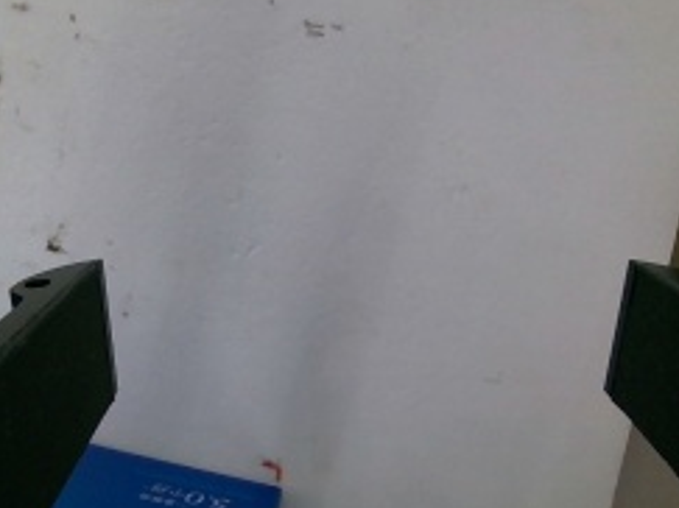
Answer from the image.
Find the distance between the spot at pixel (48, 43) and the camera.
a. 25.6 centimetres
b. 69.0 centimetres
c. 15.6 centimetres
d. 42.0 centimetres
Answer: a.
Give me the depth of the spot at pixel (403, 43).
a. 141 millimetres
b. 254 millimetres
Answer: b.
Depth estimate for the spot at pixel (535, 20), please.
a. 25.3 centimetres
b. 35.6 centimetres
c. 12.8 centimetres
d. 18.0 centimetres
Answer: a.
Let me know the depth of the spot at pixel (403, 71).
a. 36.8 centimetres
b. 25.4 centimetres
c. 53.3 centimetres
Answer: b.
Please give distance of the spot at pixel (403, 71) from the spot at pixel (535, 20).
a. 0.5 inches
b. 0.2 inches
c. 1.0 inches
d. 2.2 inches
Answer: d.
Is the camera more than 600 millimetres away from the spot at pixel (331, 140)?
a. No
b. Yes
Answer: a.
